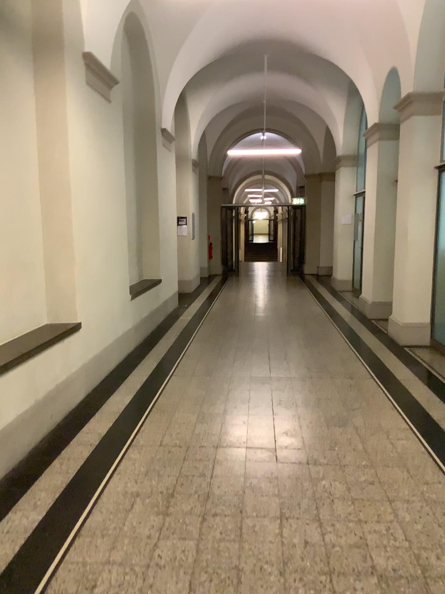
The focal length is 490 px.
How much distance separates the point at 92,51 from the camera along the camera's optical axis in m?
4.61

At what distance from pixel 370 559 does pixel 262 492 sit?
0.72 m

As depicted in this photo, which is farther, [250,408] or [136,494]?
[250,408]

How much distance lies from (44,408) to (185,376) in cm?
161

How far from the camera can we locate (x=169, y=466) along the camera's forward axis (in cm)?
309

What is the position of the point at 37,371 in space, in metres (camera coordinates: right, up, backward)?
(-1.29, -0.57, -3.46)

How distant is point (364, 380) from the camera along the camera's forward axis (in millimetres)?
4703

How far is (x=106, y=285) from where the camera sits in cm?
492

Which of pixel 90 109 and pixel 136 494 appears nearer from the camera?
pixel 136 494

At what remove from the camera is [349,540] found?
7.76 feet

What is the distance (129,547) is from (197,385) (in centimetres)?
234

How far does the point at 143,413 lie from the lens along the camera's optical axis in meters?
3.97

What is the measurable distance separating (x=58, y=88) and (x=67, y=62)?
9.5 inches

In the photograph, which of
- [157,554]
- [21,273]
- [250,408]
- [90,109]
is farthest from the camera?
[90,109]

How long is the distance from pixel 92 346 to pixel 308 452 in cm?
229

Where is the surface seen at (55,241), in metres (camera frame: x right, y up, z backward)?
(-1.40, 0.42, -4.18)

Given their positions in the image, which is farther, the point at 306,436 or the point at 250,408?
the point at 250,408

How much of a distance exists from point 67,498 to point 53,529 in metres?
0.27

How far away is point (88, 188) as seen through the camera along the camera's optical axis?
449 cm

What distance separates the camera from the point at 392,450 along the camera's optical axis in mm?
3307

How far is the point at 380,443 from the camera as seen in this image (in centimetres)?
341

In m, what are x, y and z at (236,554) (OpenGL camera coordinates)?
(0.07, -1.21, -2.27)

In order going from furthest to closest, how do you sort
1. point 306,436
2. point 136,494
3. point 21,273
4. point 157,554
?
point 21,273 → point 306,436 → point 136,494 → point 157,554
